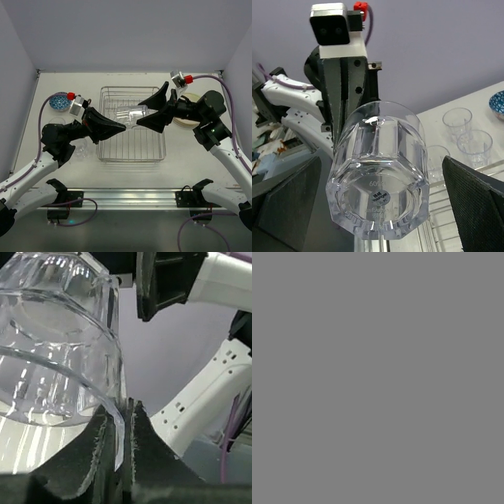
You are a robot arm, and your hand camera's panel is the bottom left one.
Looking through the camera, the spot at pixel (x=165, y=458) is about 0.089 m away.
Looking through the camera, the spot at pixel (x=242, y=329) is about 0.531 m away.
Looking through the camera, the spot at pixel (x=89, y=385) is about 0.118 m away.
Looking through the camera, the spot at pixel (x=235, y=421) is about 0.740 m away.
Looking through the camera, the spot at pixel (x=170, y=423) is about 0.544 m away.
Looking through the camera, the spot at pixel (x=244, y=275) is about 0.414 m away.
